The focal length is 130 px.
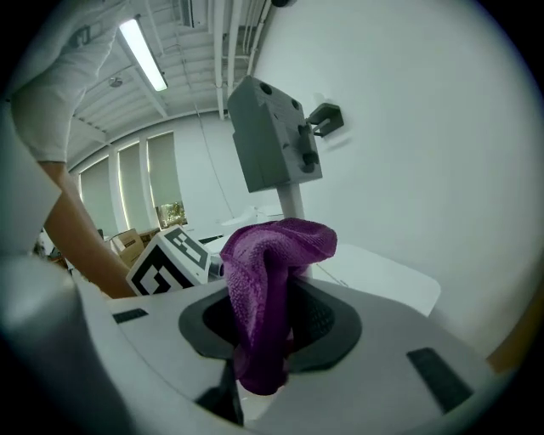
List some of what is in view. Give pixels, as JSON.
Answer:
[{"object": "purple cloth", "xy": [259, 255]}]

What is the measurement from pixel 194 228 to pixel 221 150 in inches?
65.69

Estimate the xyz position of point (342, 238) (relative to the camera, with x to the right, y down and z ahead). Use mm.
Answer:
(375, 125, 650)

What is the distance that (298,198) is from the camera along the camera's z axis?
10.6 cm

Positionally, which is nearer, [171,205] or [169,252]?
[169,252]

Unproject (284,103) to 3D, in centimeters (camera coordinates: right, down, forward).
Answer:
(0.9, -9.2, 8.6)

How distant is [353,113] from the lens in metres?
0.39

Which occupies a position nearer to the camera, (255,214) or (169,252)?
(169,252)

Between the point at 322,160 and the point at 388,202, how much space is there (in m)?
0.41

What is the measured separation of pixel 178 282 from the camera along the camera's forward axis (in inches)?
3.59

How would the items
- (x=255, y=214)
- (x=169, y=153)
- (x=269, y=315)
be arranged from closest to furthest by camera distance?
(x=269, y=315) < (x=255, y=214) < (x=169, y=153)

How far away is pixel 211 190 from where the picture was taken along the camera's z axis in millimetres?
2389

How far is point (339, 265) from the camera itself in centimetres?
39.1

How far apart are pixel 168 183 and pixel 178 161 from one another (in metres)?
0.50

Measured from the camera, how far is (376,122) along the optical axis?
322 mm

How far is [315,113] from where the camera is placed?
47.1cm

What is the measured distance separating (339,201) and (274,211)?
17.44 inches

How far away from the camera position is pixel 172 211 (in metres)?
2.27
